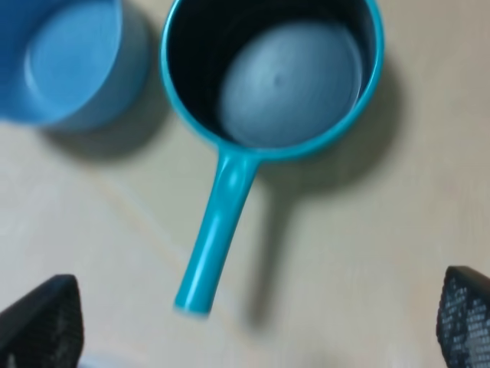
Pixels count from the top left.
Along the approach direction, how far must the gripper still advance to reach the handle seen at (237, 169) (metres)? A rough figure will do.
Answer: Roughly 0.10 meters
